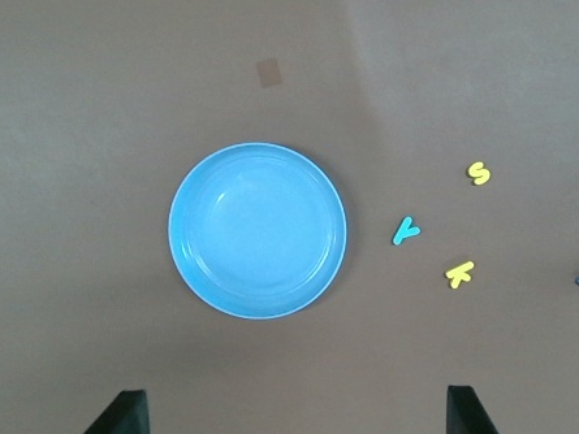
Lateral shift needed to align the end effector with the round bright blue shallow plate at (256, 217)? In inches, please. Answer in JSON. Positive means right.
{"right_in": -3.0}
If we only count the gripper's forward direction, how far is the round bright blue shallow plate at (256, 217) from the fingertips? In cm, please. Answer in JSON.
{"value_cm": 41.5}
